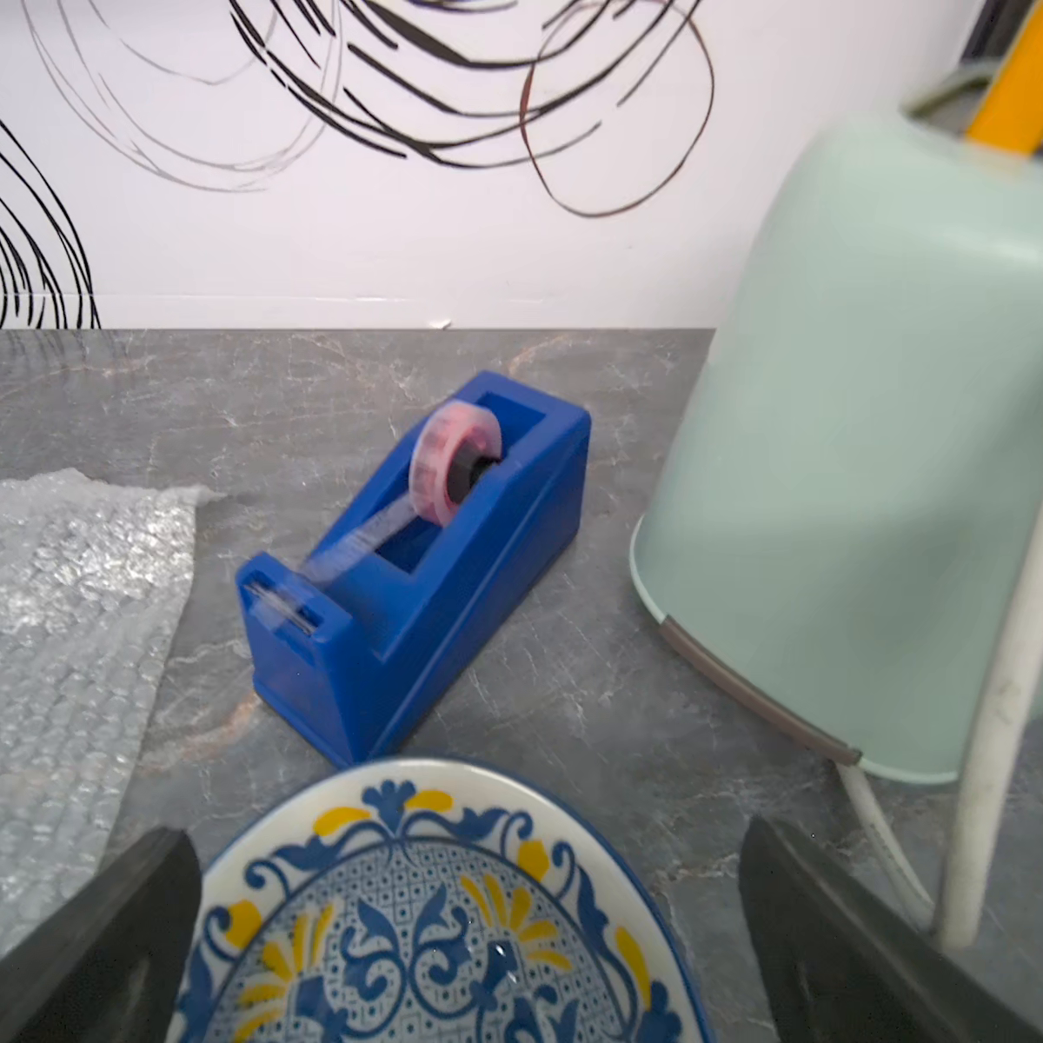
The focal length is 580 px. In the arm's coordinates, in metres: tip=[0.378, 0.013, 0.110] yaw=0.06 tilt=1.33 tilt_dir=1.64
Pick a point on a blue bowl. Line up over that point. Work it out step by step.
Blue bowl: pixel (435, 902)
Where the gripper would land: (478, 981)
Error right in the picture ≈ -0.011 m
Error up in the picture ≈ 0.015 m
Picture right, in the arm's axes = (cos(yaw), sin(yaw)) = (cos(0.06), sin(0.06)) = (0.998, 0.060)
Picture up, in the arm's axes = (-sin(yaw), cos(yaw)) = (-0.060, 0.998)
Move = error right × picture right + error up × picture up = -0.011 × (0.998, 0.060) + 0.015 × (-0.060, 0.998) = (-0.012, 0.014) m
Goal = tip + move = (0.378, 0.013) + (-0.012, 0.014) = (0.366, 0.027) m
Length of the move = √((-0.012)² + 0.014²) = 0.018 m
Lined up before the move (within 0.02 m)? 0.018 < 0.02, so yes
